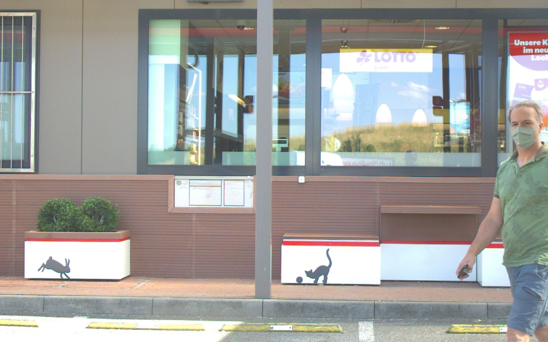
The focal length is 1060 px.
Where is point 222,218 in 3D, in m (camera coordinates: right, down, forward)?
(-0.55, 0.50, 11.29)

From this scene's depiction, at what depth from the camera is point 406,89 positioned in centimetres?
1831

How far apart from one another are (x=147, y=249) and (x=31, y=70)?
230 centimetres

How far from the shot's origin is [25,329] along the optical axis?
8933mm

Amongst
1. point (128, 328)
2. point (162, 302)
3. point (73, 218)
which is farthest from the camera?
point (73, 218)

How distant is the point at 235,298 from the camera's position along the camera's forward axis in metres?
9.88

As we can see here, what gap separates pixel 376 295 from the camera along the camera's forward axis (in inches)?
406

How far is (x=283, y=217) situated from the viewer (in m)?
11.3

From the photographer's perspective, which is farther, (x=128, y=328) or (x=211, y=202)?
(x=211, y=202)

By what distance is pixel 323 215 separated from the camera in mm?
11240

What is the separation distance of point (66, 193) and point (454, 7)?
180 inches

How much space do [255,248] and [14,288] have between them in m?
2.53

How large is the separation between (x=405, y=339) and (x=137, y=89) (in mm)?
4337

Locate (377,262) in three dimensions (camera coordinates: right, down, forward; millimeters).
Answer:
(1048, 920, 10702)

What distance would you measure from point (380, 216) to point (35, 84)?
3.98 metres

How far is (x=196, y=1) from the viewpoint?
11307mm

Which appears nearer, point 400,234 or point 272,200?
point 272,200

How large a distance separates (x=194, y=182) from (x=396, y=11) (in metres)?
2.79

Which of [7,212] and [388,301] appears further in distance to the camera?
[7,212]

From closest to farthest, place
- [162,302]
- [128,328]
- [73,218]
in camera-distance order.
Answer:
1. [128,328]
2. [162,302]
3. [73,218]

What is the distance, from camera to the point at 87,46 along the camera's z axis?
37.5 feet

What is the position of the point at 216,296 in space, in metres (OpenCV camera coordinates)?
(-0.54, 1.17, 10.01)

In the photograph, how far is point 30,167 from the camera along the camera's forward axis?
11.5 meters
